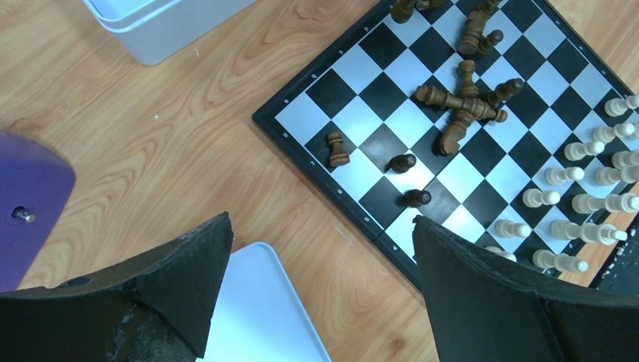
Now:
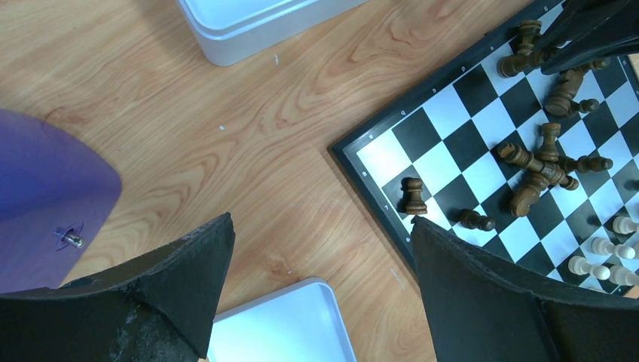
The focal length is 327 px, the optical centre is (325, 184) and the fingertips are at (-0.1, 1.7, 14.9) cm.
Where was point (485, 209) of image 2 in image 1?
[416, 153]
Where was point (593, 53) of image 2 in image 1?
out of view
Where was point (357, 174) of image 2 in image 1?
[279, 136]
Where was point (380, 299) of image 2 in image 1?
[329, 258]
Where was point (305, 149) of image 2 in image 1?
[233, 124]
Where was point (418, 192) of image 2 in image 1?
[338, 142]
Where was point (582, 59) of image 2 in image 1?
out of view
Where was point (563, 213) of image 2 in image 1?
[503, 147]
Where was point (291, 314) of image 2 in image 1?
[237, 280]
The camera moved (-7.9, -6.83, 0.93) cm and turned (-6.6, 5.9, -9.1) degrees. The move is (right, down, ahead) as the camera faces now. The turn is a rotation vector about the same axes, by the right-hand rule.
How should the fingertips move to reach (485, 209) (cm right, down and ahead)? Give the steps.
Match in image 1: (416, 153)
Lens distortion: small
Corrected for the turn = (416, 153) rotated by (6.6, -5.9, 9.1) degrees = (388, 128)
Shift in x = 388 - 485 = -97 px
Pixels from centre = 388 - 325 = 63 px
Depth = (focal length · move right - pixels from centre · move ahead) / shift = (327 · (-7.9) - 63 · 0.93) / (-97) = (-2583.3 - 58.59) / (-97) = -2641.89 / (-97) = 27.2 cm
Right of the camera = (x - centre x) · depth / focal length = (485 - 325) · 27.2 / 327 = 13.3 cm
Down from the camera = (y - centre y) · depth / focal length = (209 - 184) · 27.2 / 327 = 2.1 cm
Offset = (right, down, depth) - fingertips = (13.3, 2.1, 27.2) - (-0.1, 1.7, 14.9) = (13.4, 0.4, 12.3) cm
Between the fingers? no
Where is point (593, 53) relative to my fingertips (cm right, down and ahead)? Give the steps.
Match in image 1: out of view, so can't triangulate
Estimated depth ≈ 19.5 cm
Right of the camera ≈ 16.2 cm
Down from the camera ≈ -7.9 cm
Offset = (right, down, depth) - fingertips = (16.2, -7.9, 19.5) - (-0.1, 1.7, 14.9) = (16.3, -9.6, 4.6) cm
Between the fingers? no
